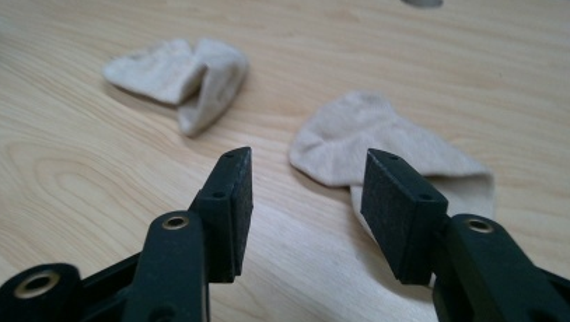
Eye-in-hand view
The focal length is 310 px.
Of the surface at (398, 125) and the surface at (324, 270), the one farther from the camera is the surface at (398, 125).
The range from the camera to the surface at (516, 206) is 169 millimetres.
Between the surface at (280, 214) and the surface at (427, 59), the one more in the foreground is the surface at (280, 214).
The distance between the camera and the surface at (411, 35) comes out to 298 millimetres.
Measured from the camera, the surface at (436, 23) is 316 millimetres away.
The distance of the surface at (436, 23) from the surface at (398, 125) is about 200 millimetres.
